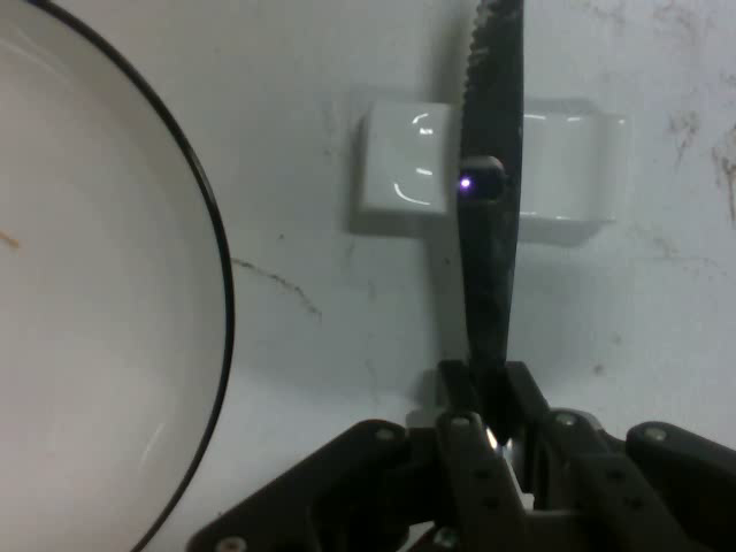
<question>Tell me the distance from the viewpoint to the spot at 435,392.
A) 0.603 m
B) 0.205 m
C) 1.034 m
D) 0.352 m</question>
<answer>B) 0.205 m</answer>
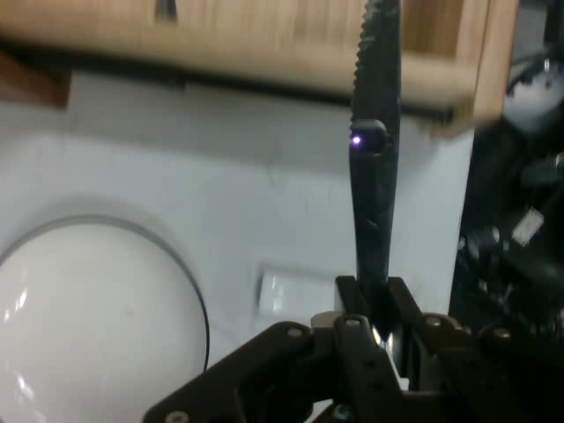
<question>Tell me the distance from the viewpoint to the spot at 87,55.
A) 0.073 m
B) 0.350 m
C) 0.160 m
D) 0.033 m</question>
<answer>B) 0.350 m</answer>
